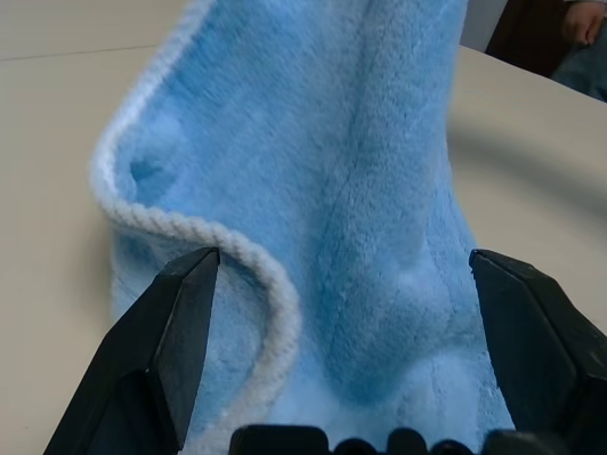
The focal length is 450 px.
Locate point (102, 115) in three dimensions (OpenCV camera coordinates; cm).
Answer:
(-15.4, -8.5, 33.9)

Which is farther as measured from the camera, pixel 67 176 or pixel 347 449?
pixel 67 176

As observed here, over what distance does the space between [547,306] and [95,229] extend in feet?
0.732

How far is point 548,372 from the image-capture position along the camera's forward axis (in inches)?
3.22

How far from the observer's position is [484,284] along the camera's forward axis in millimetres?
112

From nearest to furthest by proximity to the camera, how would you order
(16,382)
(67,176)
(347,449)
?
(347,449) < (16,382) < (67,176)

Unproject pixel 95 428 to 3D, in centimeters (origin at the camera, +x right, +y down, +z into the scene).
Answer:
(-3.0, 2.9, 6.4)

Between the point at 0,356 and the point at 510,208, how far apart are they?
0.342 metres

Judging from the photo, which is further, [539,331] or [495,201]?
[495,201]

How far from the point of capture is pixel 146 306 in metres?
0.090

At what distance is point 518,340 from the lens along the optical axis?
0.094 m

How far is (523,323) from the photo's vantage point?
0.093m

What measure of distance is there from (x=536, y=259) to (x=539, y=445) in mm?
275

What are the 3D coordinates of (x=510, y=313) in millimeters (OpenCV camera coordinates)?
(45, 19, 98)

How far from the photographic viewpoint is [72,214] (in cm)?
24.8

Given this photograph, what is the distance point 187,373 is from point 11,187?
0.732ft

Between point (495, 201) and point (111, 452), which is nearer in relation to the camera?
point (111, 452)

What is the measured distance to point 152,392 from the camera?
77 mm

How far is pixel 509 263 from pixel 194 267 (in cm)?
7.4

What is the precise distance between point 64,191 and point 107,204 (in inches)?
5.18

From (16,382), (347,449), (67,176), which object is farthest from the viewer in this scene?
(67,176)

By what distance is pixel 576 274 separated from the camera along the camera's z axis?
30.3cm

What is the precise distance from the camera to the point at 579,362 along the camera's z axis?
0.075m
